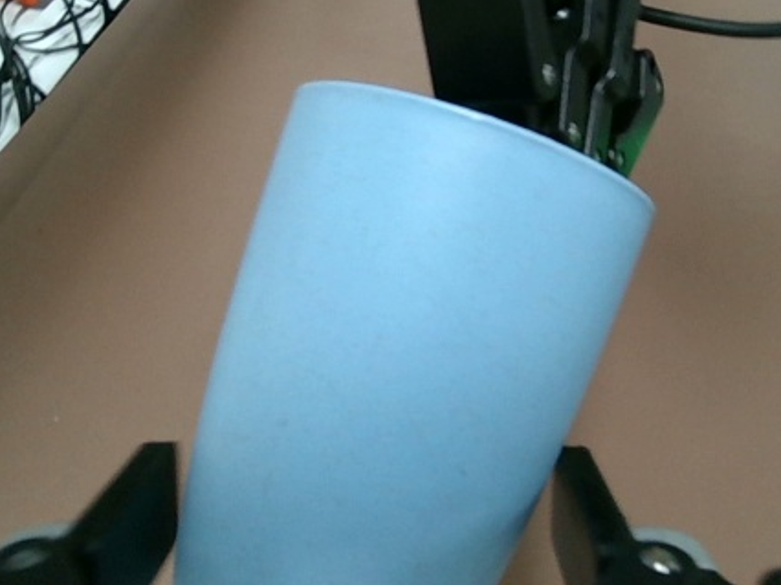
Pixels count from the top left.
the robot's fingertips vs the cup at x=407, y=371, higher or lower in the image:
lower
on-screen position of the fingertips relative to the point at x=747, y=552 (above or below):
above
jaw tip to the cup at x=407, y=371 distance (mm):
51
